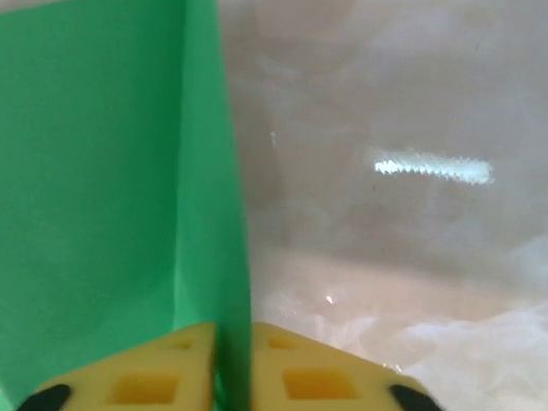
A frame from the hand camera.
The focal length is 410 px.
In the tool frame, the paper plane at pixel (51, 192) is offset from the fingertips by 4.4 centimeters to the left, 2.8 centimeters up and 2.0 centimeters forward.
